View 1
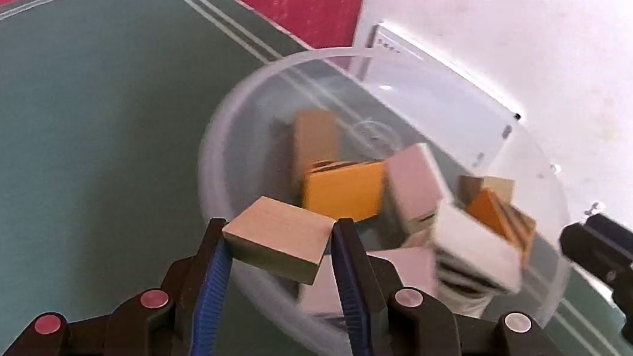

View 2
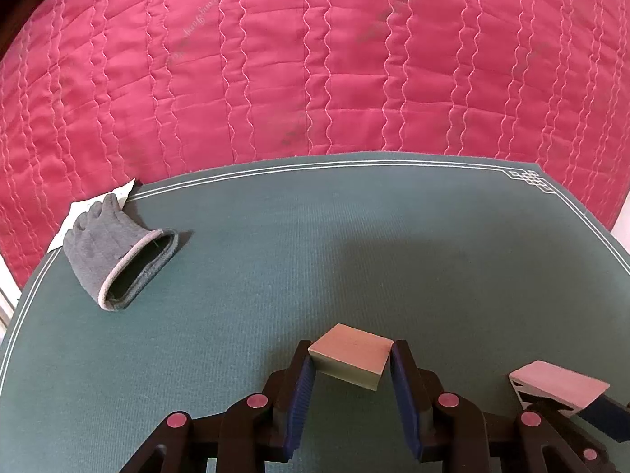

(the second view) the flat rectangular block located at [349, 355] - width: 2.9 cm
